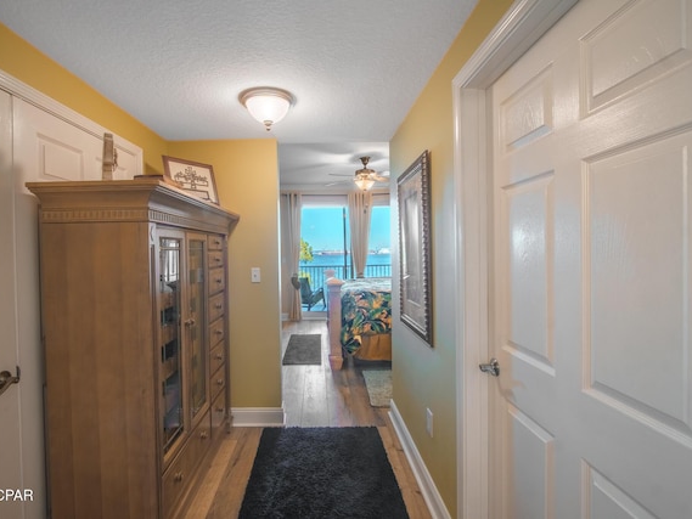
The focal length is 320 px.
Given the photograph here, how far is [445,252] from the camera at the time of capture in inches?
61.2

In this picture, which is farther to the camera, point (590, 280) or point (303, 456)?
point (303, 456)

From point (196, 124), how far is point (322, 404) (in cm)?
257

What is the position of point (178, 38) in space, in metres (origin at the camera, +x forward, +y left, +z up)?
(1.35, 0.73, 0.95)

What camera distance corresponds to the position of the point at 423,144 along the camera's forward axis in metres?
1.86

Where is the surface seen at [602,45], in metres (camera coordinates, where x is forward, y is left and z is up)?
(0.81, -0.63, 0.52)

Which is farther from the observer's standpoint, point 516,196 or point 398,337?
point 398,337

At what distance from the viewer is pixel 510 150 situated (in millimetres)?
1201

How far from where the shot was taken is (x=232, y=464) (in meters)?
2.11

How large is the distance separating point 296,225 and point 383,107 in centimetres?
442

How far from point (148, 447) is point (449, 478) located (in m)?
1.38

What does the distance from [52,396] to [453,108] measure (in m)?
2.17

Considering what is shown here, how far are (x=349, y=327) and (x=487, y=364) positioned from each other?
8.30 feet

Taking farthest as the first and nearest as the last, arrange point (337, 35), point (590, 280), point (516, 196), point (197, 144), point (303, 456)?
point (197, 144)
point (303, 456)
point (337, 35)
point (516, 196)
point (590, 280)

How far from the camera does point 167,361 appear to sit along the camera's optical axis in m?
1.57

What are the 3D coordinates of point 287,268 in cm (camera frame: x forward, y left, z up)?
(642, 119, -17)

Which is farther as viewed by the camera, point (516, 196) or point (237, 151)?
point (237, 151)

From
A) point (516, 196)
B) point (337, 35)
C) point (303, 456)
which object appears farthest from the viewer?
point (303, 456)

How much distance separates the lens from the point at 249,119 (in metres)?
2.21

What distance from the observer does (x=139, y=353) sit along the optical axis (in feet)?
4.48

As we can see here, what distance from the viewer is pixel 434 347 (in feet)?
5.70

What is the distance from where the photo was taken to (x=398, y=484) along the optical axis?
1.94 meters

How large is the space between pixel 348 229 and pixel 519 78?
555 cm
